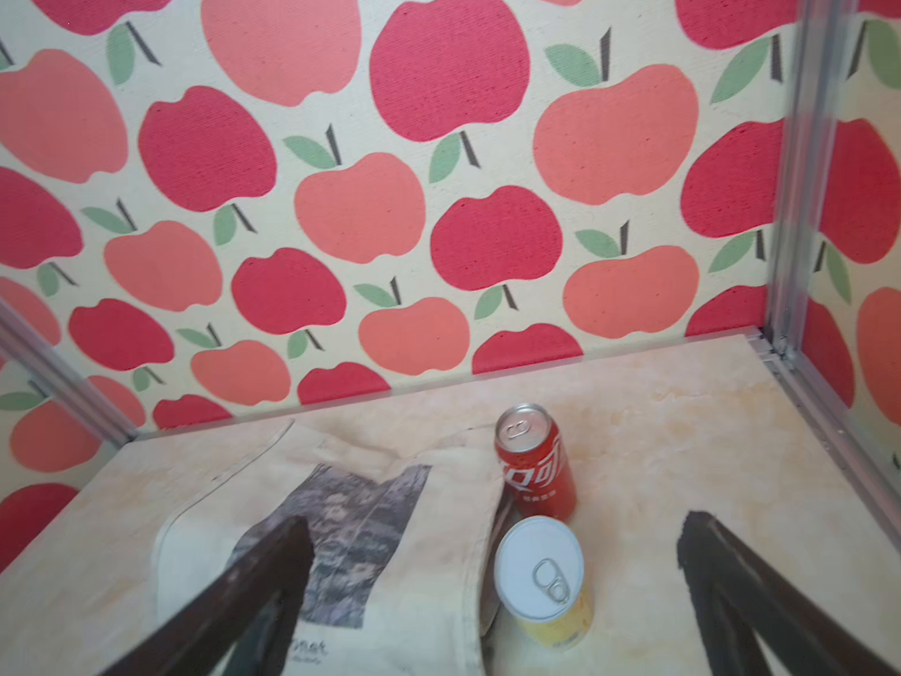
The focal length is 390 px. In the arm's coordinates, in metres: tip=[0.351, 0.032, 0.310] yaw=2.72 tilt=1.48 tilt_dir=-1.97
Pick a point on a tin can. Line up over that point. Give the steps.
Tin can: pixel (526, 440)
Where the gripper would land: below the picture
Gap right in the picture: about -0.020 m
Gap up in the picture: about 0.188 m
Picture right, in the arm's axes = (cos(yaw), sin(yaw)) = (cos(2.72), sin(2.72)) = (-0.912, 0.409)
Picture up, in the arm's axes = (-sin(yaw), cos(yaw)) = (-0.409, -0.912)
Move = gap right * picture right + gap up * picture up = -0.020 * (-0.912, 0.409) + 0.188 * (-0.409, -0.912) = (-0.059, -0.180) m
New position = tip + move = (0.351, 0.032) + (-0.059, -0.180) = (0.292, -0.148) m
Length of the move = sqrt((-0.059)^2 + (-0.180)^2) = 0.189 m
Lined up already (within 0.02 m)? 0.189 >= 0.02, so no
